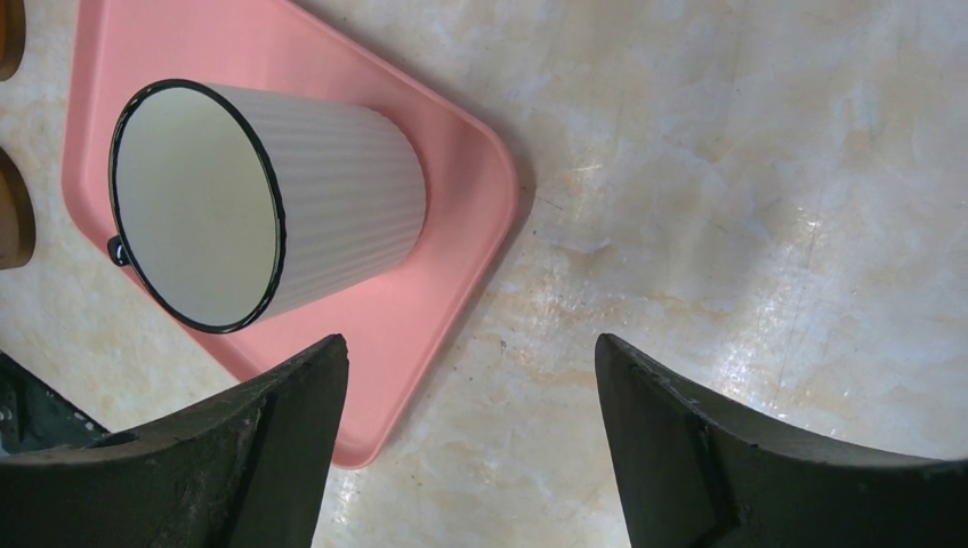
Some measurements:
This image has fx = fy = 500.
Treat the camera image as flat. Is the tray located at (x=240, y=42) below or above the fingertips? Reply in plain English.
The tray located at (x=240, y=42) appears above the fingertips in the camera image.
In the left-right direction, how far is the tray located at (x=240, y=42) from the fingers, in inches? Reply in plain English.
The lateral move that lines the hand up with the tray located at (x=240, y=42) is 5 inches left.
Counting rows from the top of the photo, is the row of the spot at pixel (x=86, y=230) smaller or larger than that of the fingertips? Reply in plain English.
The row number is smaller for the spot at pixel (x=86, y=230).
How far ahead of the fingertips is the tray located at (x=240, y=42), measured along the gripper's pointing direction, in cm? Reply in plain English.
The forward offset of the tray located at (x=240, y=42) from the gripper's fingertips along the approach axis is 19 centimetres.
